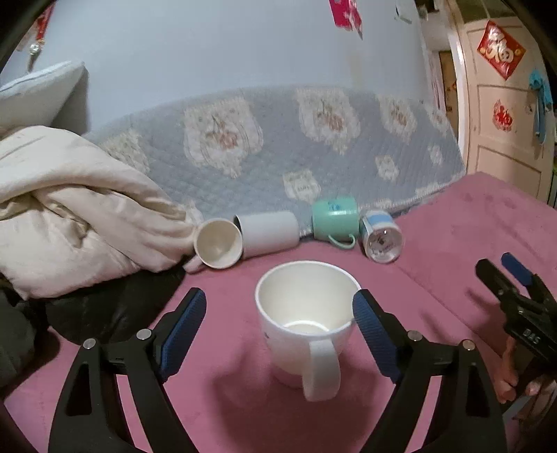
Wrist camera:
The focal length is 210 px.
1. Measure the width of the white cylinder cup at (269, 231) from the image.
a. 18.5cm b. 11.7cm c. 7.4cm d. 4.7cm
c. 7.4cm
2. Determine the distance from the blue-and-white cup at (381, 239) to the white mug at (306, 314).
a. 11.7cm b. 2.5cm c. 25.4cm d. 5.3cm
c. 25.4cm
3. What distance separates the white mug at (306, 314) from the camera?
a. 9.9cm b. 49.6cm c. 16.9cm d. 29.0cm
c. 16.9cm
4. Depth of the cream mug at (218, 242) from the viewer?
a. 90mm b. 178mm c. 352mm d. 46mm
c. 352mm
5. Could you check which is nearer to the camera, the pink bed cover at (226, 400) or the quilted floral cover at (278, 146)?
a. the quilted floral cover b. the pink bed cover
b. the pink bed cover
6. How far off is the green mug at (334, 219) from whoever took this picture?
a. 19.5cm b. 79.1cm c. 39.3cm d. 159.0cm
c. 39.3cm
